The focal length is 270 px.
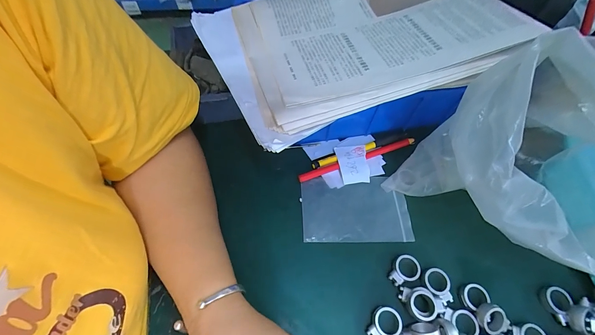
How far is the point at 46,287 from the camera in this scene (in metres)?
0.15

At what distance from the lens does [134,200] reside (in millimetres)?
233

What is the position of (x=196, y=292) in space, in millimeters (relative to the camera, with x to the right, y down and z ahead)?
(-78, 96, 207)

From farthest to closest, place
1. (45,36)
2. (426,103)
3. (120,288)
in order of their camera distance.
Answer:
(426,103) > (120,288) > (45,36)

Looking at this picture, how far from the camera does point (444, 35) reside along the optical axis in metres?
0.27

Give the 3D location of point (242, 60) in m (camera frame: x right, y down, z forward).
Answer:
(-0.061, -0.119, 0.300)

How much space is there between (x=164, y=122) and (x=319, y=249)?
7.66 inches

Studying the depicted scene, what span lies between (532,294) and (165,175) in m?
0.38

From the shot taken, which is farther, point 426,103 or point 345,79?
point 426,103

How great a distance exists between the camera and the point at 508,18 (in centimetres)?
25.9

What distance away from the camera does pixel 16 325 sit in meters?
0.14

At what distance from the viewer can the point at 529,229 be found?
0.21m

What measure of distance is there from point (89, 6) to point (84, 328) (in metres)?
0.19

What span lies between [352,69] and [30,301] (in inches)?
11.31

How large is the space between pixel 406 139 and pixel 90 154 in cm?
33.5

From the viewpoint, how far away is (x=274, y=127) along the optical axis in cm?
24.3

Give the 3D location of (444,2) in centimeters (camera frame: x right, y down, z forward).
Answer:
(16.3, -18.3, 29.9)

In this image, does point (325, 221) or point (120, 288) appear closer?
point (120, 288)

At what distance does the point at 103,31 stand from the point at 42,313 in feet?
0.54

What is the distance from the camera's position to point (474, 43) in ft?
0.84

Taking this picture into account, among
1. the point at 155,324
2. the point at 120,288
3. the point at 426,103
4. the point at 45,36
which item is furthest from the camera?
the point at 426,103

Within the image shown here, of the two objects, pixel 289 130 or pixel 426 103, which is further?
pixel 426 103

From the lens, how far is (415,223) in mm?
310
